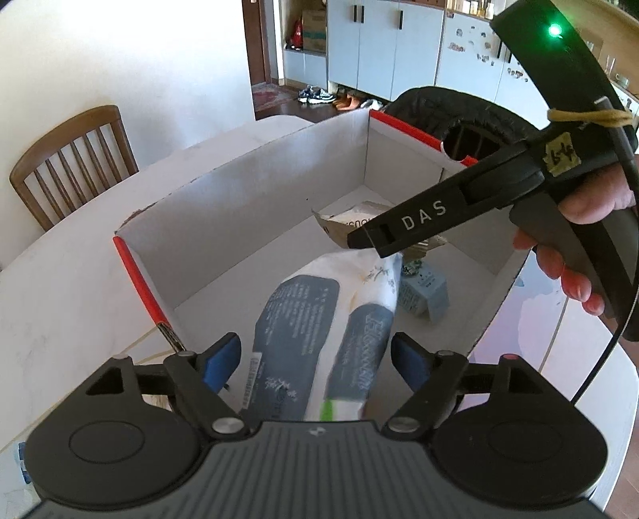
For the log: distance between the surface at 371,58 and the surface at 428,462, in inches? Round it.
93in

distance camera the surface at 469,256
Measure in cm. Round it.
30cm

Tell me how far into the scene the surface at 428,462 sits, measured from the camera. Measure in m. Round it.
0.05m

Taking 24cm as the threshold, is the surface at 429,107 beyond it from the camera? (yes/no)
Yes

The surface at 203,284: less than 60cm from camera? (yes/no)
Yes

